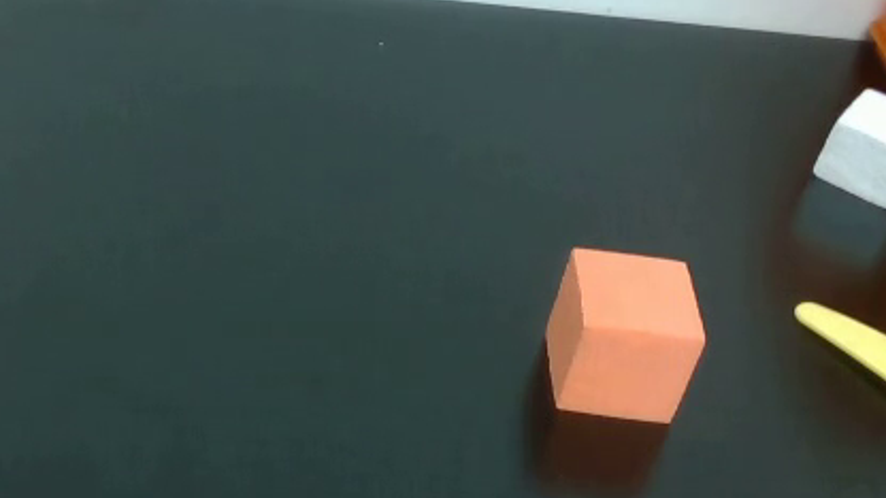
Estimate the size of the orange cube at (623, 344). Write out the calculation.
True size ≈ 5.2 cm
Endpoints: (613, 417), (637, 255)
Apparent size = √((637 − 613)² + (417 − 255)²) = 164 px
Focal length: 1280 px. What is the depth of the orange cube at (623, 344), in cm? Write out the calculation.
Depth = focal length × true size / apparent size = 1280 × 5.2 / 164 = 40.6 cm
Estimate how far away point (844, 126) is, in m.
0.509
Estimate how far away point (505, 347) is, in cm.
42.7
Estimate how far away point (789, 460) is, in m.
0.400
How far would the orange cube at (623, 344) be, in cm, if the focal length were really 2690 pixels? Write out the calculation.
Depth = focal length × true size / apparent size = 2690 × 5.2 / 164 = 85.3 cm
